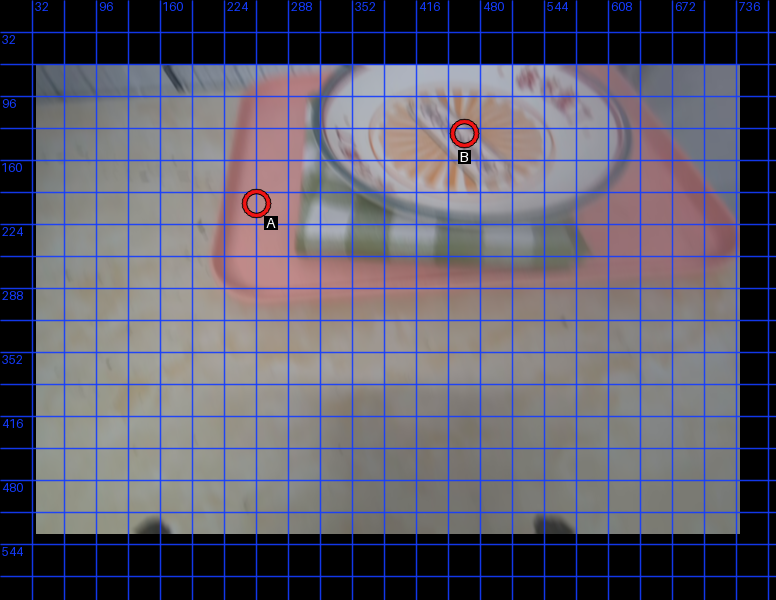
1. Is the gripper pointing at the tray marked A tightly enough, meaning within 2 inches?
No
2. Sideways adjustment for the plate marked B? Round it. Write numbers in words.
Three inches to the right
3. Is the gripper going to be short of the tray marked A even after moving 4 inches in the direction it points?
Yes
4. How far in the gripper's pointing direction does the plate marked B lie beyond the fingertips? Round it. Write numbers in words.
Eight inches
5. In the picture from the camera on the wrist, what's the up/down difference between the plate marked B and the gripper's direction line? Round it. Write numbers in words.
Three inches up
